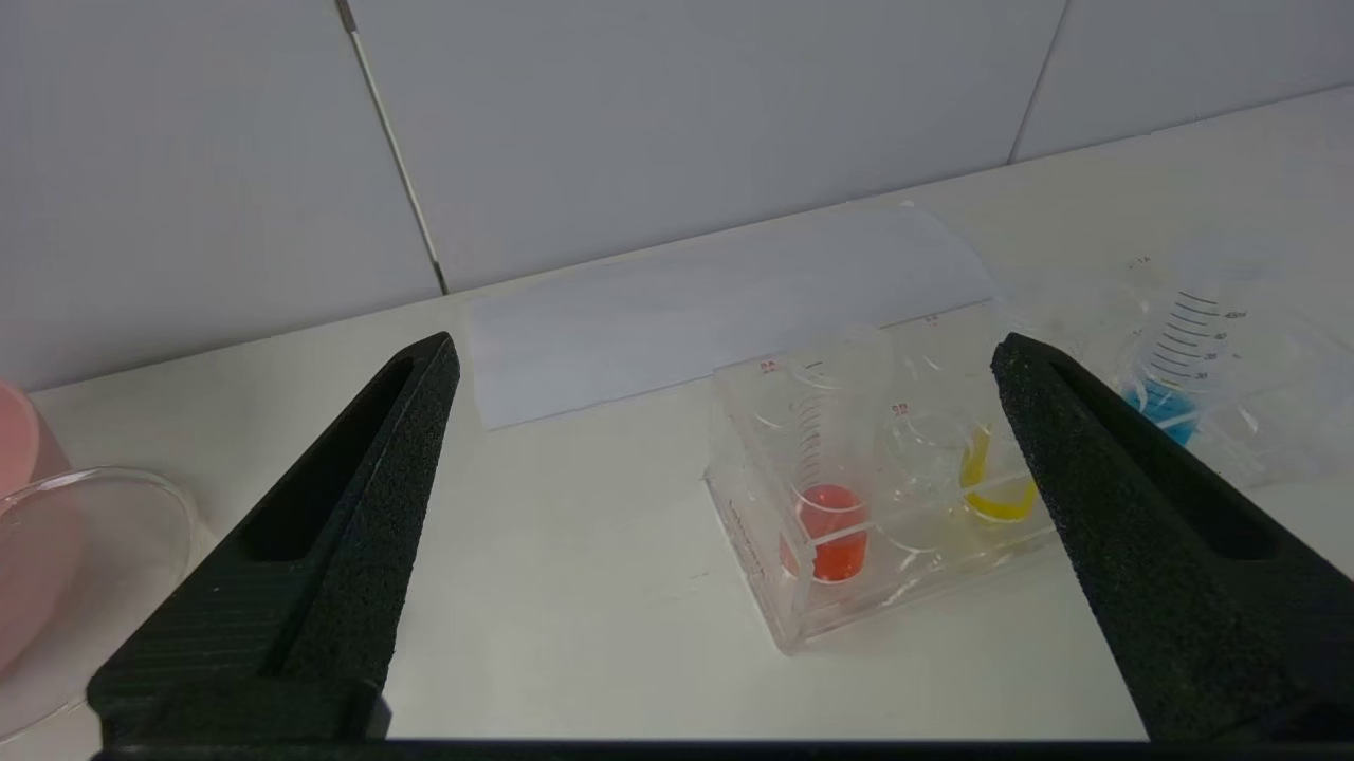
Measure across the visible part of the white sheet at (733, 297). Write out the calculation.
Real span ≈ 30.7 cm
Edges: (474, 367), (958, 238)
Apparent span = √((958 − 474)² + (367 − 238)²) = 501 px
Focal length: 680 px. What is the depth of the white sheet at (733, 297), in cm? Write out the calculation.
Distance from the camera = focal length × real span / apparent span = 680 × 30.7 / 501 = 41.7 cm
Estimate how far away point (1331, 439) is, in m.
0.324
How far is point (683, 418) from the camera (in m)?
0.348
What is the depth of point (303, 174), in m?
0.339
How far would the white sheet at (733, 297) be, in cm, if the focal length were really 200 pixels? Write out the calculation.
Distance from the camera = focal length × real span / apparent span = 200 × 30.7 / 501 = 12.3 cm
